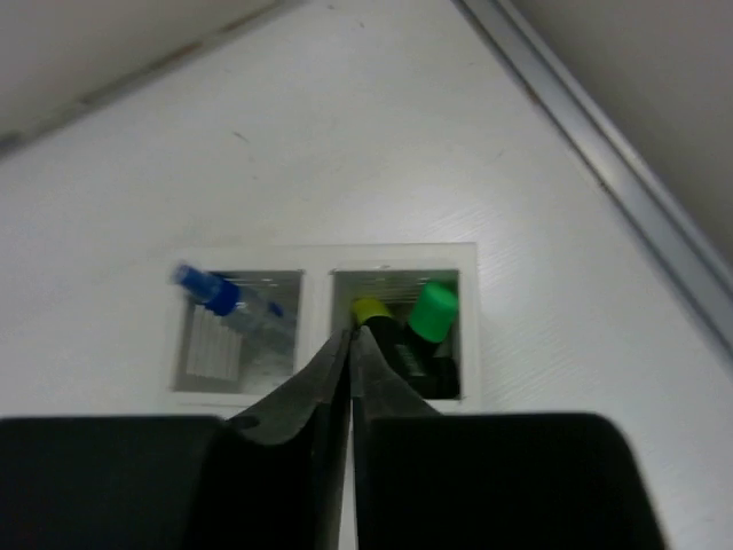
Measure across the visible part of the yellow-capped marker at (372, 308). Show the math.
Real span ≈ 2.0 cm
Endpoints: (353, 313), (384, 306)
Span in the image = √((384 − 353)² + (313 − 306)²) = 32 px
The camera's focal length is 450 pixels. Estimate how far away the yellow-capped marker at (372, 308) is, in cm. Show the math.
Distance from the camera = focal length × real span ÷ span in the image = 450 × 2.0 ÷ 32 = 28.1 cm
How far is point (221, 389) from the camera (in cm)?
31.7
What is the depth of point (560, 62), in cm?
43.5
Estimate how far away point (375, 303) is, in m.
0.29
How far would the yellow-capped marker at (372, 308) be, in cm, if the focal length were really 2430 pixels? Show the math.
Distance from the camera = focal length × real span ÷ span in the image = 2430 × 2.0 ÷ 32 = 151.9 cm
